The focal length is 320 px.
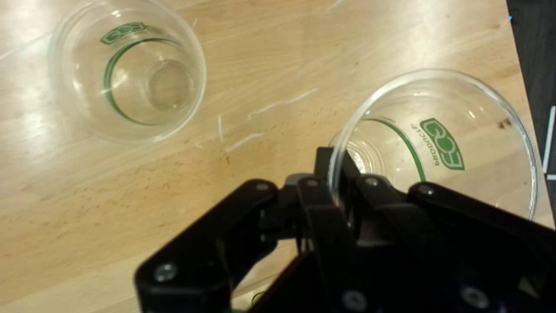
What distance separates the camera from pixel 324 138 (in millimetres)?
341

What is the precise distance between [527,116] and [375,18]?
201mm

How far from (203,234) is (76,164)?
29.5cm

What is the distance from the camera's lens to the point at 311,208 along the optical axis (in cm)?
10.5

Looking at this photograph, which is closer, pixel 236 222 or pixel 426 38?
pixel 236 222

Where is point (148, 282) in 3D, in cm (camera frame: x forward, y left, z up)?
(7.7, 3.1, -3.0)

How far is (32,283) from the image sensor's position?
1.093ft

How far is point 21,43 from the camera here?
0.316 m

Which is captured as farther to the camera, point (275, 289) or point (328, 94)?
point (328, 94)

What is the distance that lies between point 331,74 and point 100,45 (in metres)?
0.236

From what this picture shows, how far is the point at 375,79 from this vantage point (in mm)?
342

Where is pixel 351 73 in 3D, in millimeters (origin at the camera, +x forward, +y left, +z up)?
(339, -77, 90)

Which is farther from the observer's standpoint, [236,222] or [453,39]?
[453,39]

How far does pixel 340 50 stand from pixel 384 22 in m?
0.056

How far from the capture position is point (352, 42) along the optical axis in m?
0.338

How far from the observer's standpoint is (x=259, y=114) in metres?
0.336

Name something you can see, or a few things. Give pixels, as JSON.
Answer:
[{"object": "held cup", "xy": [443, 146]}]

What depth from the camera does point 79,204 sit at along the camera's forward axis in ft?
1.081
